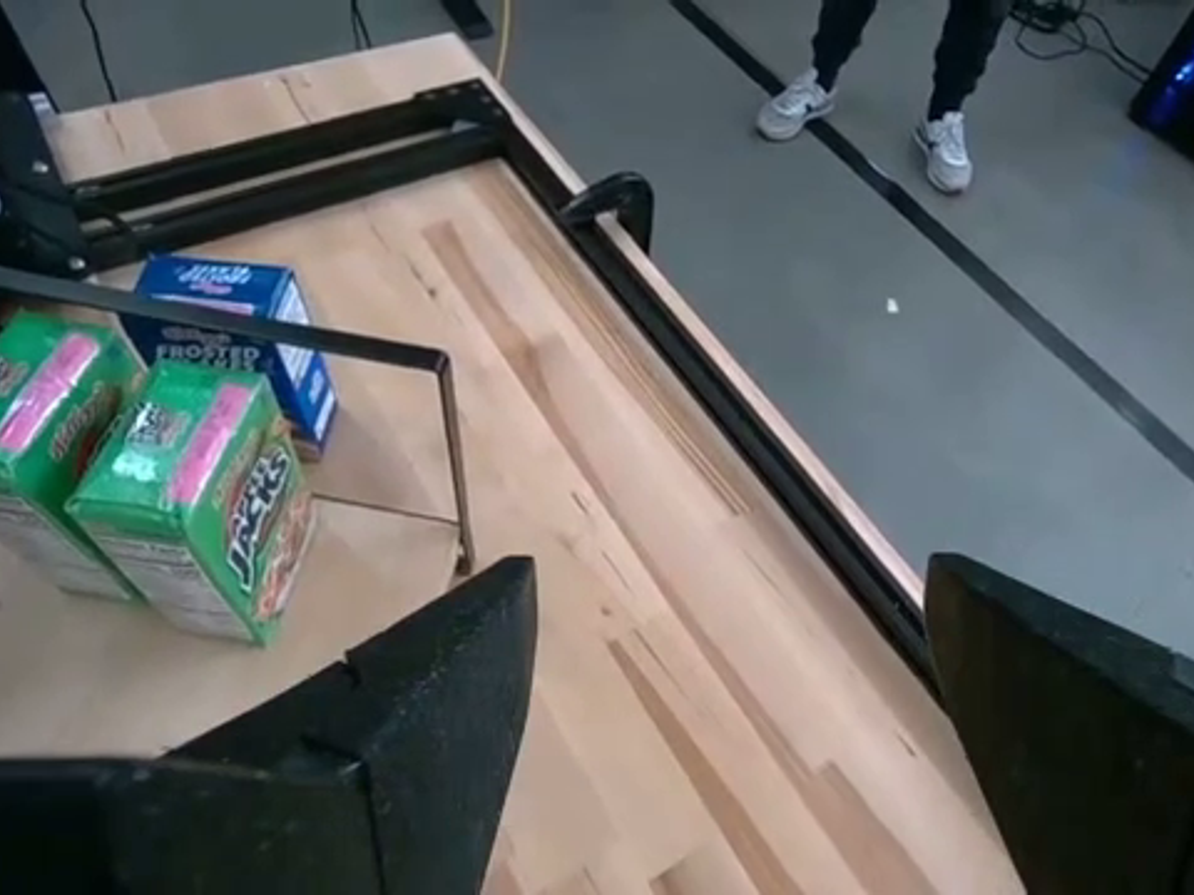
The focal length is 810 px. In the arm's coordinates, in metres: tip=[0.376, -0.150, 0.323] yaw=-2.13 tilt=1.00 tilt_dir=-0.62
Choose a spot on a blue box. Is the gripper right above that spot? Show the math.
Blue box: pixel (237, 287)
Going straight down, the gripper lands: below the image
Gap right in the image ≈ -0.205 m
Gap up in the image ≈ 0.253 m
Image right, in the arm's axes = (cos(yaw), sin(yaw)) = (cos(-2.13), sin(-2.13)) = (-0.531, -0.848)
Image up, in the arm's axes = (-sin(yaw), cos(yaw)) = (0.848, -0.531)
Move = gap right × image right + gap up × image up = -0.205 × (-0.531, -0.848) + 0.253 × (0.848, -0.531) = (0.323, 0.039) m
Target = tip + move = (0.376, -0.150) + (0.323, 0.039) = (0.699, -0.111) m
Length of the move = √(0.323² + 0.039²) = 0.325 m
Lined up (within 0.02 m)? 0.325 ≥ 0.02, so no
